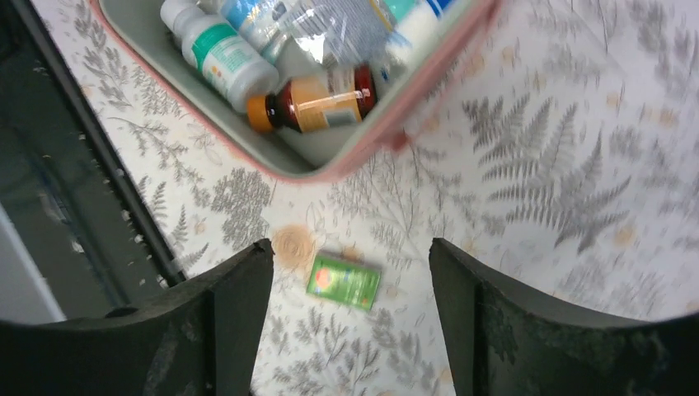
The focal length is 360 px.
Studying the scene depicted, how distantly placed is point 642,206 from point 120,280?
1.557 feet

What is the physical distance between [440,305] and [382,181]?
188 millimetres

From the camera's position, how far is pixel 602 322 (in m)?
0.062

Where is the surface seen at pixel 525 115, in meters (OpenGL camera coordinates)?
(0.141, 0.071, -0.289)

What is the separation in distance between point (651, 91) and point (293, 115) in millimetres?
278

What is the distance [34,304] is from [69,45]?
26.5 centimetres

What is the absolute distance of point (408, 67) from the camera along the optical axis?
10.43 inches

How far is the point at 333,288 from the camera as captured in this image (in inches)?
12.00

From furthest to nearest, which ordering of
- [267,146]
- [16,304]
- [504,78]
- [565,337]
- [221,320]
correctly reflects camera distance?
[16,304] → [504,78] → [267,146] → [221,320] → [565,337]

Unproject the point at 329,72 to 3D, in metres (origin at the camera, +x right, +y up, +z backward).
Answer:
(-0.017, 0.096, -0.264)

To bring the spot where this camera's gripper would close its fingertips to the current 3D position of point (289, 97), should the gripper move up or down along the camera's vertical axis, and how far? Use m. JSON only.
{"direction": "up", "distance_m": 0.096}

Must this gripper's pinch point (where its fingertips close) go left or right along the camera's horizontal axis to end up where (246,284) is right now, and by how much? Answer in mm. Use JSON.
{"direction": "left", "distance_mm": 33}

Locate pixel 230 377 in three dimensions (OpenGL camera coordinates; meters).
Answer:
(-0.034, -0.048, -0.098)

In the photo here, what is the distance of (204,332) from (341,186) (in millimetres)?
239

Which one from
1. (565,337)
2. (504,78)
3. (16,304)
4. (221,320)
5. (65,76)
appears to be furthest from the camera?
(16,304)

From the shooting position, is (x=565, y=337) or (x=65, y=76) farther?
(x=65, y=76)

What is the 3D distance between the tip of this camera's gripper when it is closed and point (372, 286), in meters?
0.162

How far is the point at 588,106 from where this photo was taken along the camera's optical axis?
281 millimetres

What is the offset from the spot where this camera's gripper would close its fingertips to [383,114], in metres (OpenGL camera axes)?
(0.020, 0.074, -0.076)

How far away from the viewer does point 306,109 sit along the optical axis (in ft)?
0.864

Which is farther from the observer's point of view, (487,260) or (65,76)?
(65,76)

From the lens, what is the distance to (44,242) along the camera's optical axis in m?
0.360

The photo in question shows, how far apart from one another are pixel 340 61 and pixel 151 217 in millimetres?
233

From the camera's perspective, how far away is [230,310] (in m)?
0.098

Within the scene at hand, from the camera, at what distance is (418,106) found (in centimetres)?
30.0

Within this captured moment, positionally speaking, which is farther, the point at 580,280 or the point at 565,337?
the point at 580,280

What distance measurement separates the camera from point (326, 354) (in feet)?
1.083
